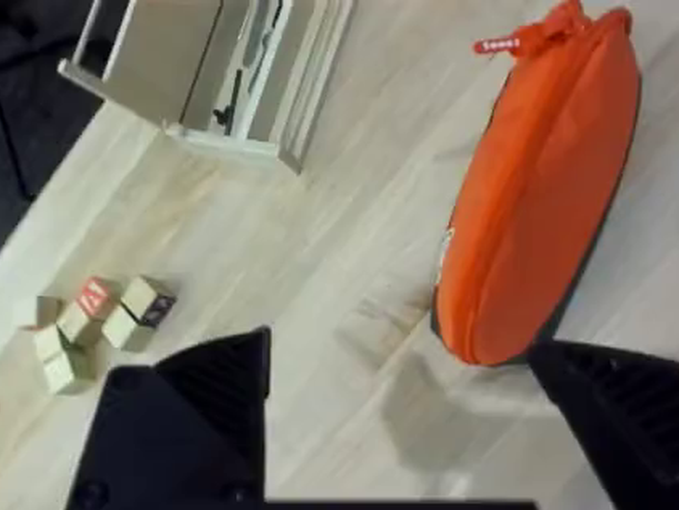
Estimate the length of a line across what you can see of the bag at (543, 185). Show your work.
True size ≈ 8.8 cm
Endpoints: (465, 172), (611, 197)
Size in pixels = sqrt((611 - 465)^2 + (197 - 172)^2) = 148 px
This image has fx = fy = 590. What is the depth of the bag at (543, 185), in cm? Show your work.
Distance = focal length * true size / size in pixels = 590 * 8.8 / 148 = 35.1 cm
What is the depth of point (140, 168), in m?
0.58
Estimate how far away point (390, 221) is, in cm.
45.4
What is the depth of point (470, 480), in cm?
39.9
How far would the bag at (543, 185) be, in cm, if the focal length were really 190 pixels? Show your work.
Distance = focal length * true size / size in pixels = 190 * 8.8 / 148 = 11.3 cm
